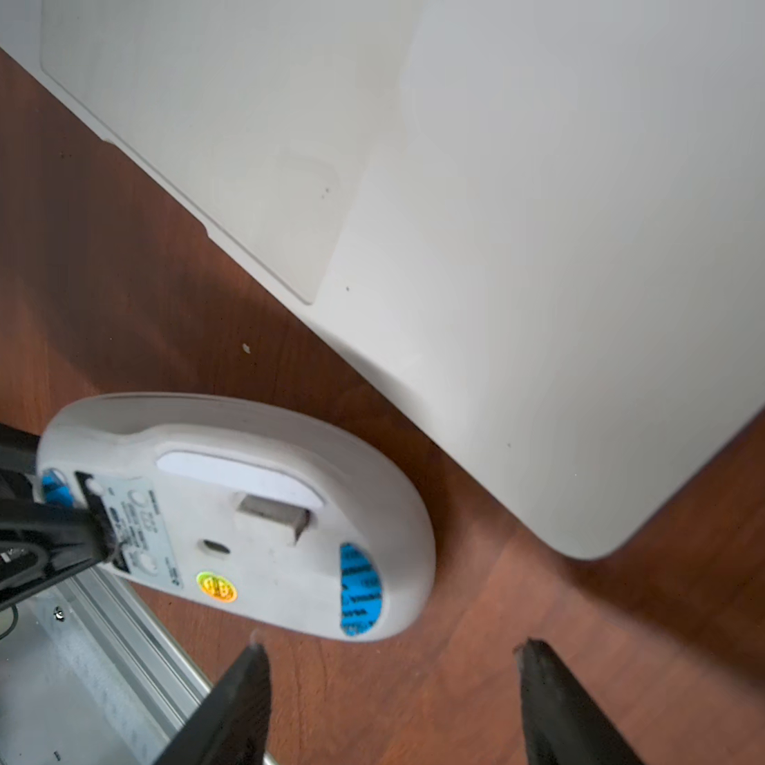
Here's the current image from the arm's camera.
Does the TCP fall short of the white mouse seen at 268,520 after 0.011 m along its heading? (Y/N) Y
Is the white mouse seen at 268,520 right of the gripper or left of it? left
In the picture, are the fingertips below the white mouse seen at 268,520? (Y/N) Y
